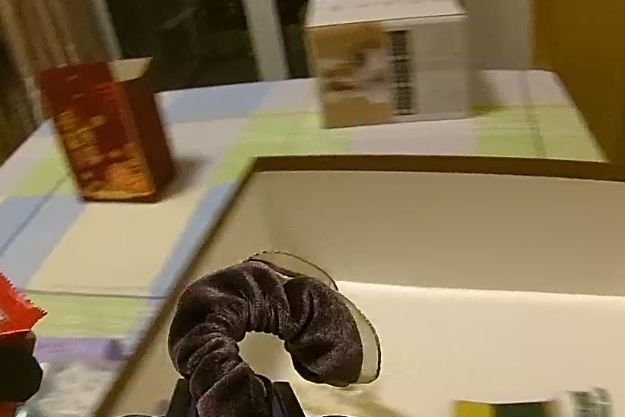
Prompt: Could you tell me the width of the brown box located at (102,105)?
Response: about 4.5 in

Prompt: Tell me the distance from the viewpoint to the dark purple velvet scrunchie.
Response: about 5.5 in

